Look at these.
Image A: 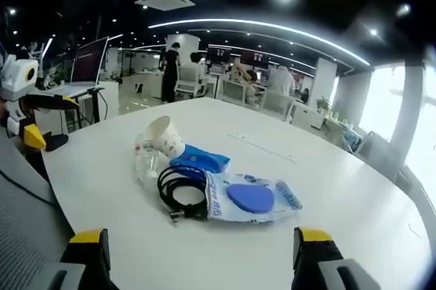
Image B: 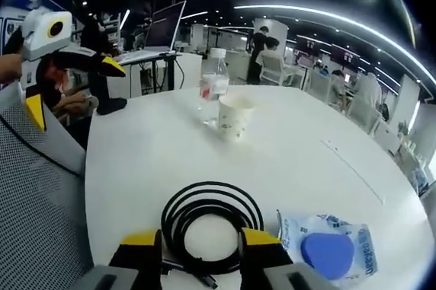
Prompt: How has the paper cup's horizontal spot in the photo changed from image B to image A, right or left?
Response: left

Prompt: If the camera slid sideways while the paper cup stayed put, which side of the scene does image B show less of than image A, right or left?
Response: right

